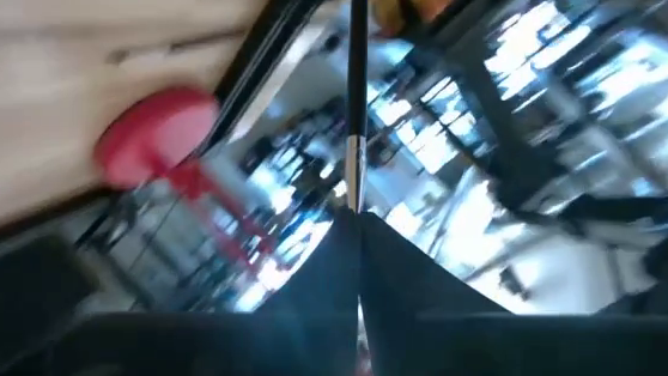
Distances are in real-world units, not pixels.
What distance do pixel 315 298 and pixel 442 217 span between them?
422.5cm

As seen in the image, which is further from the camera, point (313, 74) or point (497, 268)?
point (497, 268)

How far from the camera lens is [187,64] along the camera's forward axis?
383mm

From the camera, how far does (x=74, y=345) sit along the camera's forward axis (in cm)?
3.5

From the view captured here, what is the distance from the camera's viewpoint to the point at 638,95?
308.8cm

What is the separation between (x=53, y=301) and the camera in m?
1.93

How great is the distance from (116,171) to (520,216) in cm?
46.7

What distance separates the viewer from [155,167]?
444 mm

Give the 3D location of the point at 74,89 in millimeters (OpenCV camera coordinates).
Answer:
(-203, -77, 297)

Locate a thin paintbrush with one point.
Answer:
[354, 109]

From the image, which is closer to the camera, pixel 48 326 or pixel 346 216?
pixel 346 216

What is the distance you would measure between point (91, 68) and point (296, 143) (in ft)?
13.28

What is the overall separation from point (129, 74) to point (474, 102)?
32.4cm

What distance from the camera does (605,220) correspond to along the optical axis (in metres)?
0.36

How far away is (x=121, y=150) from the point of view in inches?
15.09

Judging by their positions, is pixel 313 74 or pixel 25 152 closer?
pixel 25 152

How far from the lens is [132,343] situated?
35 millimetres

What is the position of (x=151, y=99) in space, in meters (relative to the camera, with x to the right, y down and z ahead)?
(-0.182, -0.088, 0.380)
